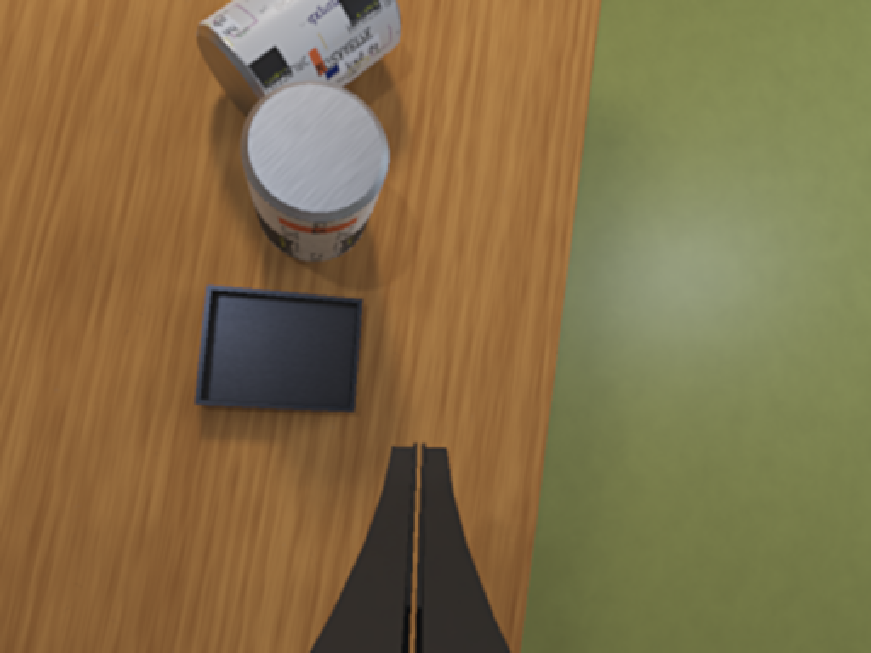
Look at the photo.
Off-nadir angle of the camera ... 14°
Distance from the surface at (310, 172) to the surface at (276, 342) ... 5.3 in
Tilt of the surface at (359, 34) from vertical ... 39°
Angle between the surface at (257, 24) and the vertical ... 84°
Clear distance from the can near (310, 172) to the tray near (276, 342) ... 0.9 in
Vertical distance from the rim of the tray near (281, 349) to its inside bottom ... 0.5 in
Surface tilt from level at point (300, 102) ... 0°
